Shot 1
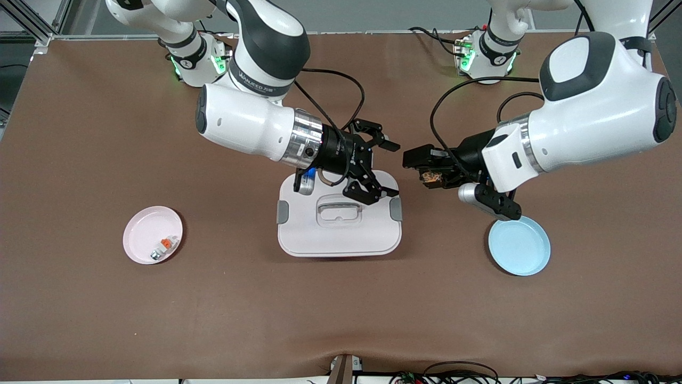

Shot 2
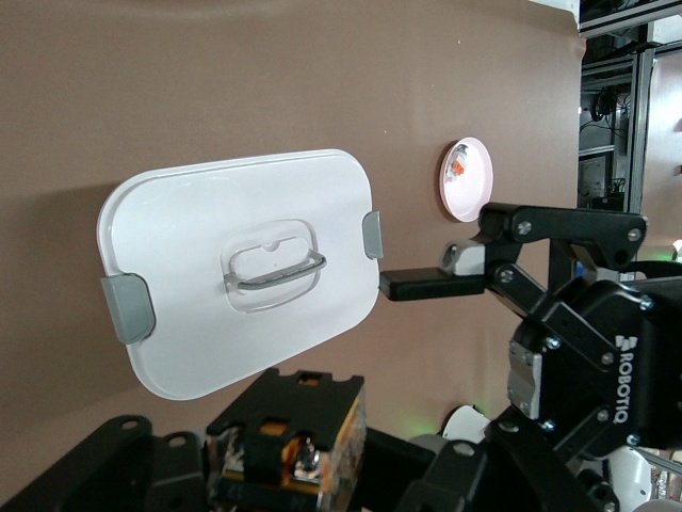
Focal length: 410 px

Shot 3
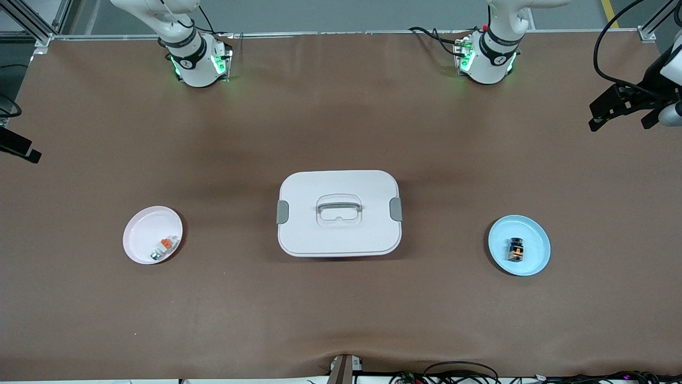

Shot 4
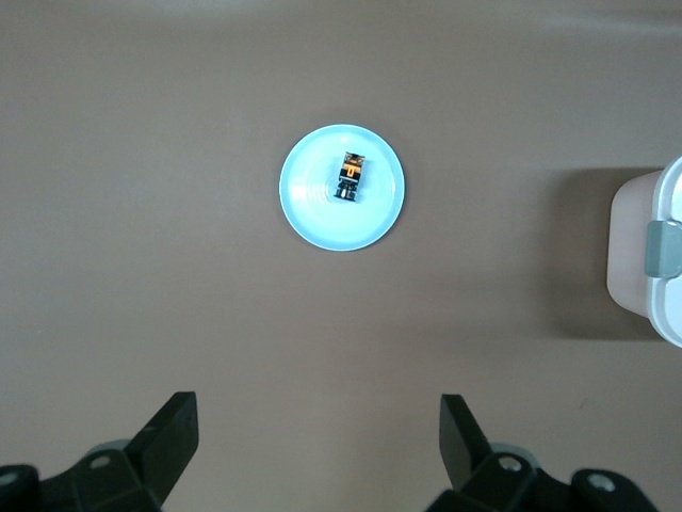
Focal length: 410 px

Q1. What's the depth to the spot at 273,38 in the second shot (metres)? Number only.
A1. 0.598

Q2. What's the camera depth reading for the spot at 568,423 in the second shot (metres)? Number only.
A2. 0.185

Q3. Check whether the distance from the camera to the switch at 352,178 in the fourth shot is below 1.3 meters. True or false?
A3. true

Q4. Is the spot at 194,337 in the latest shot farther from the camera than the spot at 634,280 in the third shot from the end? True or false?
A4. true

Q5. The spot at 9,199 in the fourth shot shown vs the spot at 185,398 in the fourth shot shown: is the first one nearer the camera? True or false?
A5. false

